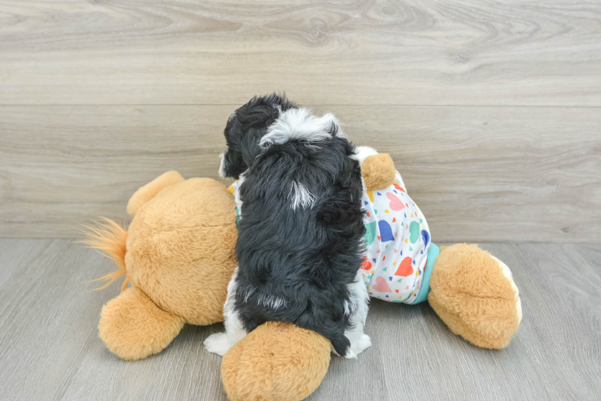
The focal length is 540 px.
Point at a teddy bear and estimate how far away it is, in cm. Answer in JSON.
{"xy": [173, 260], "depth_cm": 61.4}
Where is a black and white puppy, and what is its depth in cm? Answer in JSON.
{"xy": [295, 226], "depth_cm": 55.1}
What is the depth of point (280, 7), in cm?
71.9
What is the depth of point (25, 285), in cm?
76.1
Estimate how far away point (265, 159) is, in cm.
56.6
